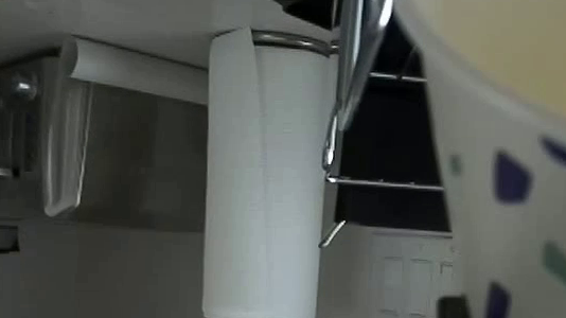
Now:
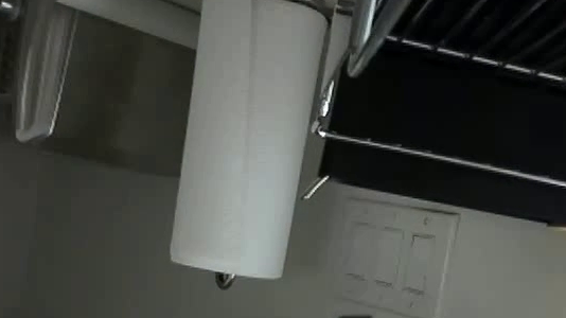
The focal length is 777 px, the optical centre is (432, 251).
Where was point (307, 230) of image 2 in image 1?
[337, 271]
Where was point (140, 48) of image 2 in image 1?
[155, 111]
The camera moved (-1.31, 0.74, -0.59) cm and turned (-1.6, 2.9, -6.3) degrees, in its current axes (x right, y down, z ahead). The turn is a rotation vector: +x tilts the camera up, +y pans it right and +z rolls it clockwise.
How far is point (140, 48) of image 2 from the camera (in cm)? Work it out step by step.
Same point in image 1: (155, 111)
Lens distortion: small
Without the rotation = (155, 111) rotated by (1.6, -2.9, 6.3) degrees = (127, 53)
Disparity in x = 127 − 140 = -13 px
Pixels from centre = 127 − 432 = -305 px
Depth = (focal length × move right − pixels from centre × move ahead) / disparity = (777 × (-1.31) − (-305) × (-0.59)) / (-13) = (-1017.87 − 179.95) / (-13) = -1197.82 / (-13) = 92.1 cm
